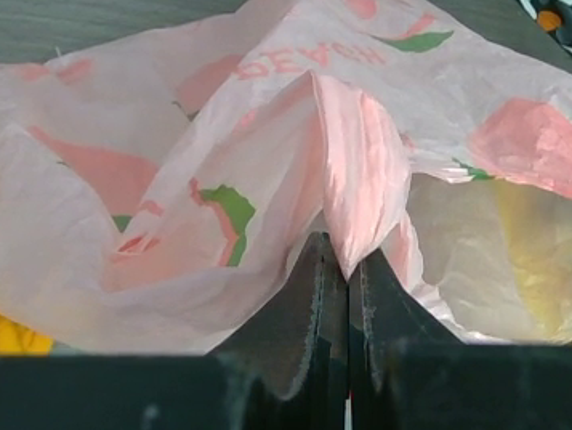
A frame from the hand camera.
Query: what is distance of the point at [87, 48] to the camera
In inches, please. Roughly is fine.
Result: about 17 inches
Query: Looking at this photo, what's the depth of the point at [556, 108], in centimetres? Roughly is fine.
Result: about 29 centimetres
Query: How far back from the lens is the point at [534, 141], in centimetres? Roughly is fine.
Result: about 28 centimetres
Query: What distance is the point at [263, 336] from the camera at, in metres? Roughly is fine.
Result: about 0.09 metres
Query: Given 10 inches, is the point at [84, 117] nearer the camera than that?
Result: no
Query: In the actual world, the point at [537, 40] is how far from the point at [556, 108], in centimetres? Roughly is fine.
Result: about 38 centimetres
